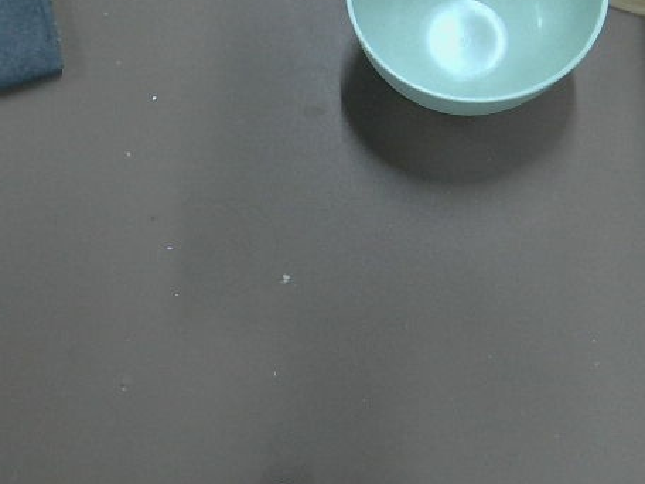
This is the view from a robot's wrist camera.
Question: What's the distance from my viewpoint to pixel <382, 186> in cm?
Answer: I'd say 37.5 cm.

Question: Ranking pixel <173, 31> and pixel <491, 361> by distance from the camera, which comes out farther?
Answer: Probably pixel <173, 31>.

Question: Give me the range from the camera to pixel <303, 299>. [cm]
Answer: 36.3 cm or so.

